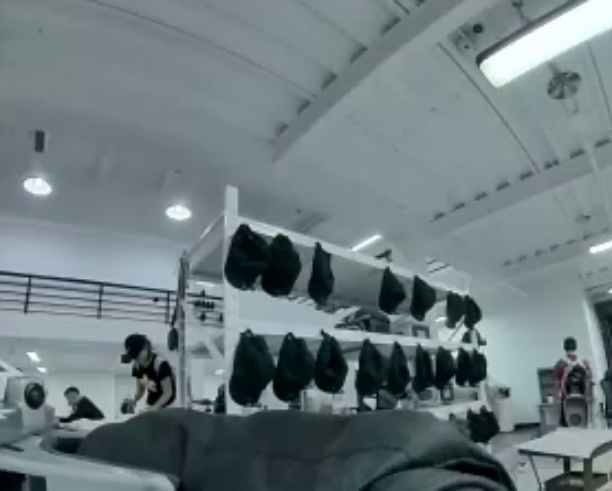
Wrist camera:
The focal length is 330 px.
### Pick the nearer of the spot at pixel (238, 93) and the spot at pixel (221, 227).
spot at pixel (221, 227)

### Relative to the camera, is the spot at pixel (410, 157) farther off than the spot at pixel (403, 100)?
Yes

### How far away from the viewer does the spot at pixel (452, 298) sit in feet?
6.9

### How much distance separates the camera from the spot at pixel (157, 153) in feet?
7.8

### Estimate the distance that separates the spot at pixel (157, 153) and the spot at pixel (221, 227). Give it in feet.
4.6

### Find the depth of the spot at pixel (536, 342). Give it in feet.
14.5

